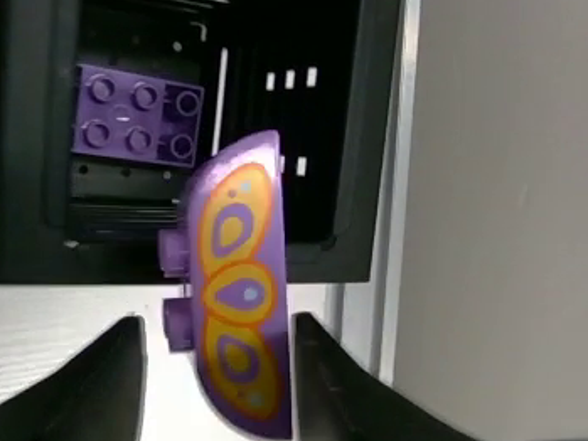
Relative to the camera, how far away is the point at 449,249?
402 millimetres

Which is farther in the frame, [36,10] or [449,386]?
[449,386]

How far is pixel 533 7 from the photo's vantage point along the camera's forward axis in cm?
35.3

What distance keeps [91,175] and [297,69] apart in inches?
3.72

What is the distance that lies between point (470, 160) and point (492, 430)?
0.15m

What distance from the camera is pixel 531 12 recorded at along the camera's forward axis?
354 millimetres

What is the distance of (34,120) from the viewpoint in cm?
14.4

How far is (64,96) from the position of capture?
14.7 cm

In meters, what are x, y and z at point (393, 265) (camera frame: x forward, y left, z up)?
(0.395, -0.057, -0.026)

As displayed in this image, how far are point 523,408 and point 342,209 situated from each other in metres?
0.23

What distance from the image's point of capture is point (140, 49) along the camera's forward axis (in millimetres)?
259

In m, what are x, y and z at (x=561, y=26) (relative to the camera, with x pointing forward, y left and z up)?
(0.340, -0.131, 0.095)

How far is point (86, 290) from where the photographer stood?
0.29 metres

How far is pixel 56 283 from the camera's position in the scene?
0.496 feet

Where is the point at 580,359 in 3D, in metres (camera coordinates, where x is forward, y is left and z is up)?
(0.335, -0.140, -0.068)

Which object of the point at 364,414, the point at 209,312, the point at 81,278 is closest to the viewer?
the point at 364,414

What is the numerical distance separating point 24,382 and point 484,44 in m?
0.29

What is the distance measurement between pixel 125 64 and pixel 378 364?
23.4cm

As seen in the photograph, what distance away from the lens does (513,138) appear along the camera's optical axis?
365 mm

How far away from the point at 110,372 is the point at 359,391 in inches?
1.59

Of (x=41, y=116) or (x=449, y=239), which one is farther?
(x=449, y=239)

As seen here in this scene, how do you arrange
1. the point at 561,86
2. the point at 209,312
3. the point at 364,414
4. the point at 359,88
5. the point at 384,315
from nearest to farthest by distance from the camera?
the point at 364,414 → the point at 209,312 → the point at 359,88 → the point at 561,86 → the point at 384,315

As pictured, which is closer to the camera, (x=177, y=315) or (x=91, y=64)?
(x=177, y=315)
